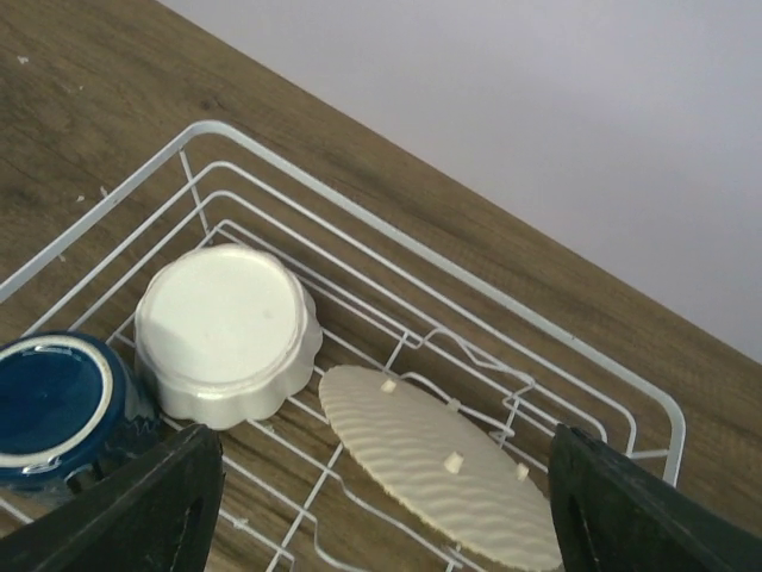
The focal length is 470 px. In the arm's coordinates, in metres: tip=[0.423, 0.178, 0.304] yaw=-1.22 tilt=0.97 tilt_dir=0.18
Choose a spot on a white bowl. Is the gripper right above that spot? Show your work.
White bowl: at (229, 334)
Where the gripper would land: (290, 520)
Error right in the image ≈ -0.059 m
Error up in the image ≈ 0.112 m
Image right, in the arm's axes = (cos(yaw), sin(yaw)) = (cos(-1.22), sin(-1.22)) = (0.344, -0.939)
Image up, in the arm's axes = (-sin(yaw), cos(yaw)) = (0.939, 0.344)
Move = error right × image right + error up × image up = -0.059 × (0.344, -0.939) + 0.112 × (0.939, 0.344) = (0.085, 0.094) m
Target = tip + move = (0.423, 0.178) + (0.085, 0.094) = (0.508, 0.272) m
Distance to move = √(0.085² + 0.094²) = 0.127 m
Lined up (within 0.02 m)? 0.127 ≥ 0.02, so no
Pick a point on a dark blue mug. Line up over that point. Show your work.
Dark blue mug: at (77, 416)
Where the gripper would land: (290, 520)
Error right in the image ≈ -0.123 m
Error up in the image ≈ 0.041 m
Image right, in the arm's axes = (cos(yaw), sin(yaw)) = (cos(-1.22), sin(-1.22)) = (0.344, -0.939)
Image up, in the arm's axes = (-sin(yaw), cos(yaw)) = (0.939, 0.344)
Move = error right × image right + error up × image up = -0.123 × (0.344, -0.939) + 0.041 × (0.939, 0.344) = (-0.004, 0.130) m
Target = tip + move = (0.423, 0.178) + (-0.004, 0.130) = (0.419, 0.308) m
Distance to move = √((-0.004)² + 0.130²) = 0.130 m
Lined up before the move (within 0.02 m)? 0.130 ≥ 0.02, so no
